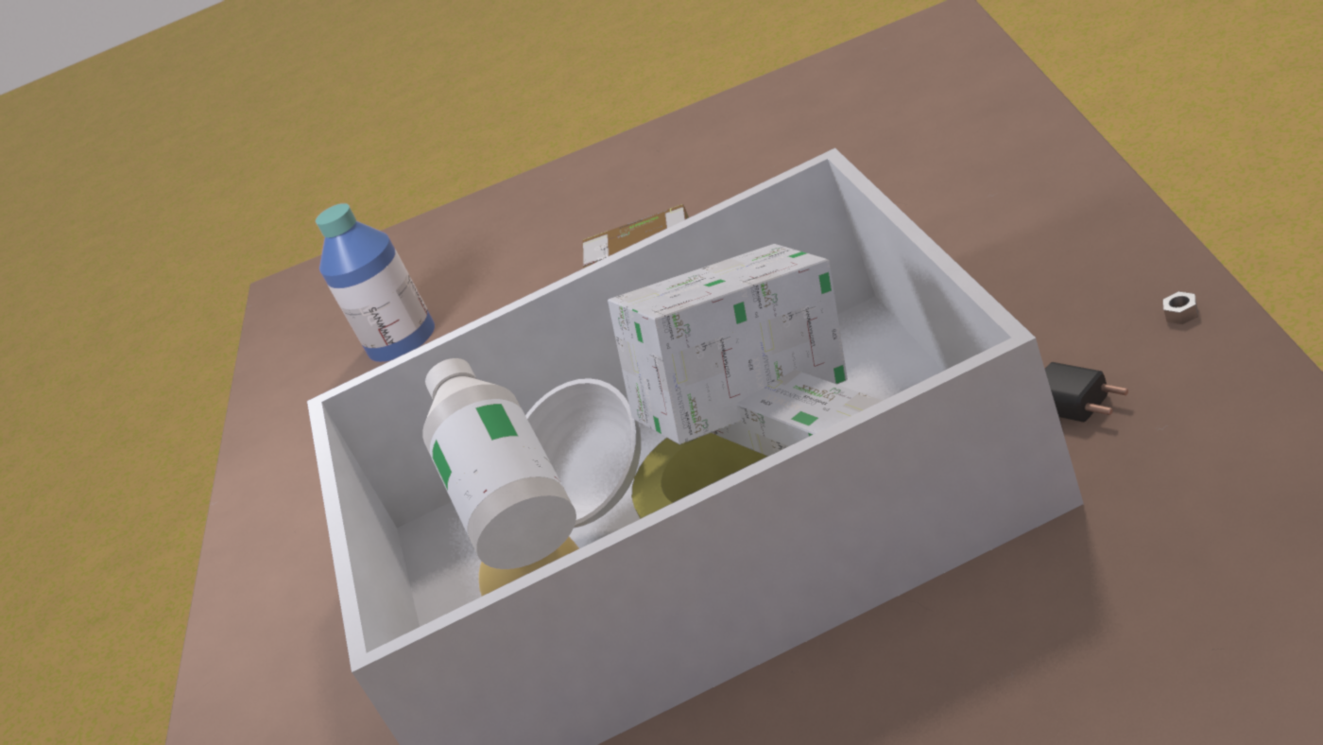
Query: What depth does the camera see the bowl at 589,443 at?
Result: Around 105.4 cm.
Query: Give the depth of the bottle at 371,286 relative to the camera.
Result: It's about 132.1 cm away.
Query: Distance of the spot at pixel 535,391 relative to the bottle at 371,286?
Result: Around 25.8 cm, point to point.
Query: Depth of the box at 725,337 from the viewer?
Result: Maybe 95.1 cm.
Query: I want to know how far the spot at pixel 227,267 is from the camera.
Result: The camera is 358.5 cm from the spot at pixel 227,267.
Query: What is the distance between the camera and the spot at pixel 420,493?
Result: That's 114.0 cm.
Query: Which is nearer in depth, the spot at pixel 686,292 or the spot at pixel 173,237?
Result: The spot at pixel 686,292 is closer.
Query: Please verify whether the lens is less than 40 cm from the spot at pixel 925,419. Write 1 for yes and 0 for no.
Result: 0
